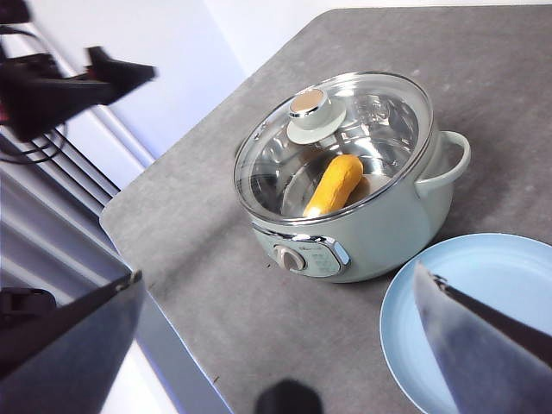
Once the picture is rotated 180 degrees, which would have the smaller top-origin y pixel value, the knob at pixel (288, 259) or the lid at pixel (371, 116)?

The knob

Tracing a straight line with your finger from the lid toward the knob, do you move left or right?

Left

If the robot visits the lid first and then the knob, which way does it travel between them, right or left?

Left

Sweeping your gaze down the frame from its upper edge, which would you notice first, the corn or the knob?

The corn

